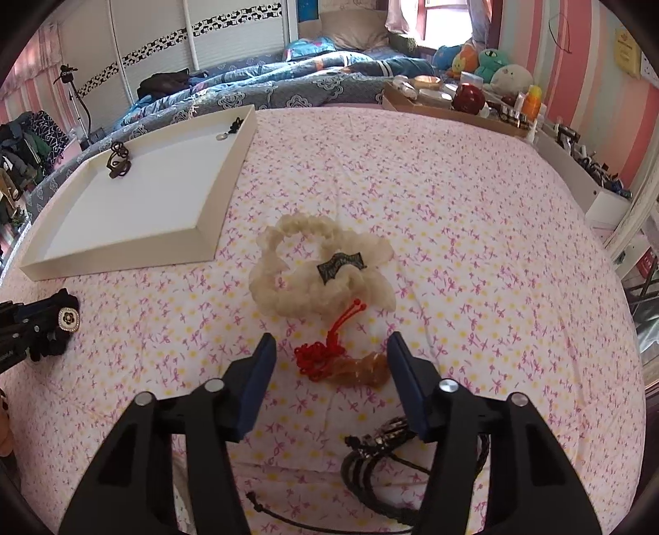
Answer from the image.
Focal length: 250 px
the red-corded amber pendant at (363, 368) depth: 4.8 inches
the surface at (155, 333) distance to camera: 5.3 inches
the surface at (249, 242) range from camera: 7.0 inches
nearest to cam (the surface at (369, 281)|the surface at (354, 70)): the surface at (369, 281)
measured depth of the surface at (313, 321): 5.6 inches
